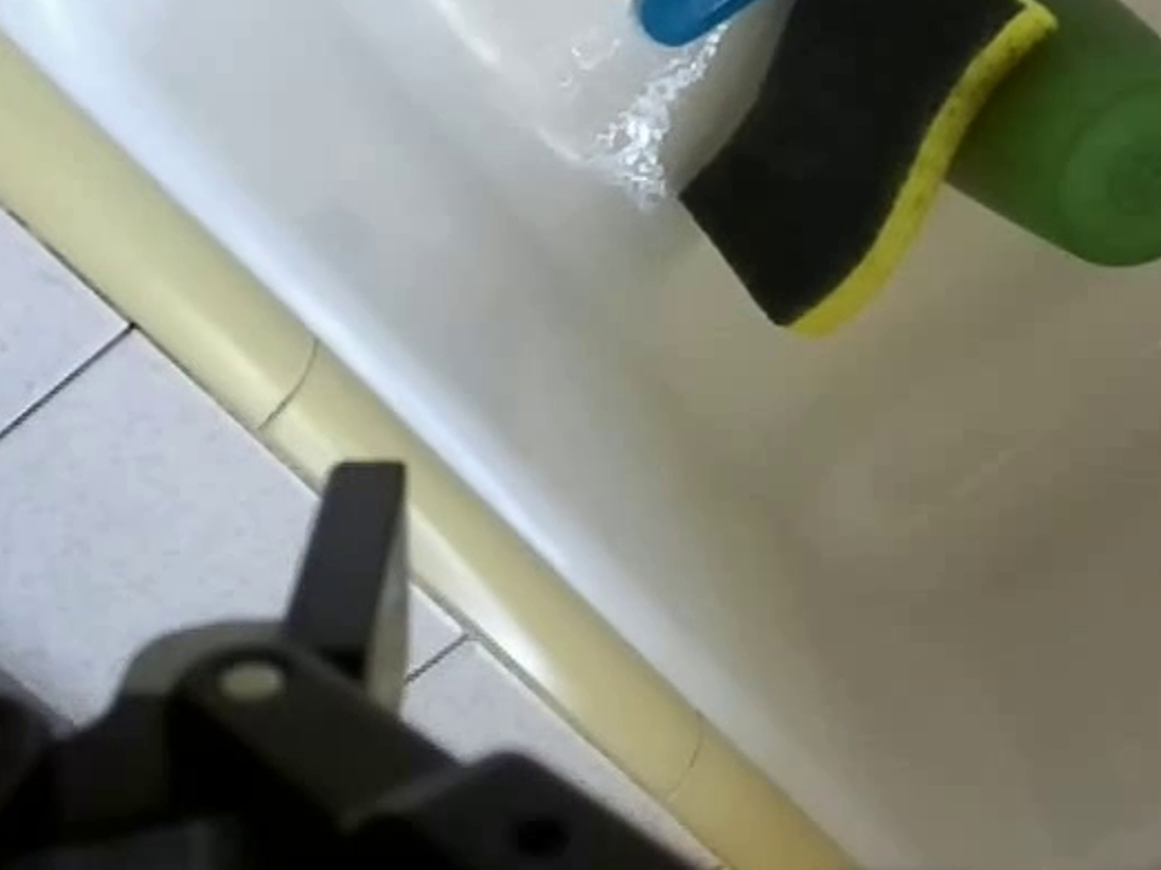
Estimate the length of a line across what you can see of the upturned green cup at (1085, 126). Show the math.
Actual size ≈ 6.6 cm
Opposite edges: (1025, 231), (1146, 23)
Size in pixels = √((1146 - 1025)² + (231 - 23)²) = 241 px
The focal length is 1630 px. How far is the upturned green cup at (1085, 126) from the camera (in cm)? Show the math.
Distance = focal length · actual size / size in pixels = 1630 · 6.6 / 241 = 44.6 cm
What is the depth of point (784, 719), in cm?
44.8
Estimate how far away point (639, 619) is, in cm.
41.4
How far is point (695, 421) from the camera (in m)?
0.554
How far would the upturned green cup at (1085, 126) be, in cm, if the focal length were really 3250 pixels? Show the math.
Distance = focal length · actual size / size in pixels = 3250 · 6.6 / 241 = 89.0 cm
